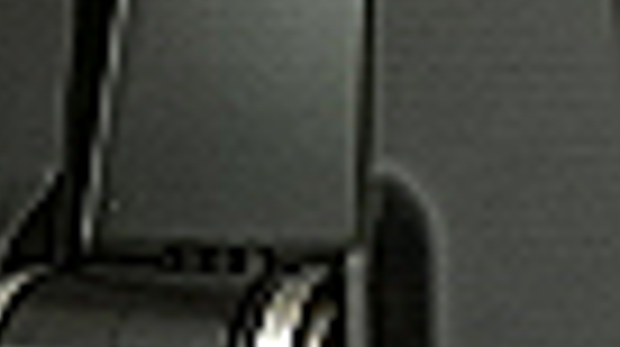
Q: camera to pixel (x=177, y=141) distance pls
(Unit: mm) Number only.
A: 494
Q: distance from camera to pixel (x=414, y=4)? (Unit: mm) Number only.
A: 423
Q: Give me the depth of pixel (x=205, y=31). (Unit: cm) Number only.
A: 50.2
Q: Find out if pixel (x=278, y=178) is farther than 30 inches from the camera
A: no
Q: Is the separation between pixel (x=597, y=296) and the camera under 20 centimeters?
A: no
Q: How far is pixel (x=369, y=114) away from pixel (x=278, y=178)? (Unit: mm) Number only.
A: 67
